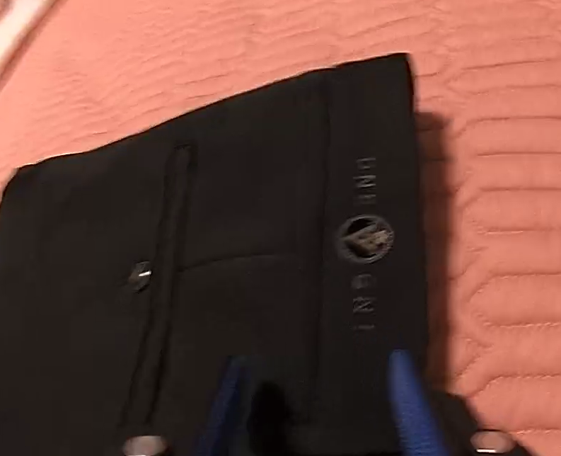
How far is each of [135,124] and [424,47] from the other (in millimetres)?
259

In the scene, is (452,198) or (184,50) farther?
(184,50)

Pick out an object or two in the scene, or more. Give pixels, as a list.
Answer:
- waistband [370,242]

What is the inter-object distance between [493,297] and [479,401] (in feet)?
0.160

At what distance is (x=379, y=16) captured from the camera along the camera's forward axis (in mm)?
312

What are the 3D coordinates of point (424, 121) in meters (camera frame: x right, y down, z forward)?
(0.084, -0.064, 0.242)

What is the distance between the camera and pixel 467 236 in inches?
7.84

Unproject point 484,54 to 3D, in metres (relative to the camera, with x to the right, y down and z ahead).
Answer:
(0.132, -0.117, 0.248)

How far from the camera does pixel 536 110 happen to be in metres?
0.213

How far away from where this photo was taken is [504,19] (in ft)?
0.842

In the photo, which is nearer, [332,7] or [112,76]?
[332,7]

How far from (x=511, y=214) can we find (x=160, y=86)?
0.335 metres

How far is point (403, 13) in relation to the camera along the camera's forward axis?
30.3cm

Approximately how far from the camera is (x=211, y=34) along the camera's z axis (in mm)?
409

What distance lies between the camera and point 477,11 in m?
0.271

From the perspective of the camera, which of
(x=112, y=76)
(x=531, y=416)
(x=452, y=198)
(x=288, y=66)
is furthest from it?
(x=112, y=76)

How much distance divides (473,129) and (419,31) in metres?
0.105

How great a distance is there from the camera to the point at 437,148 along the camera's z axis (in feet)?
0.754
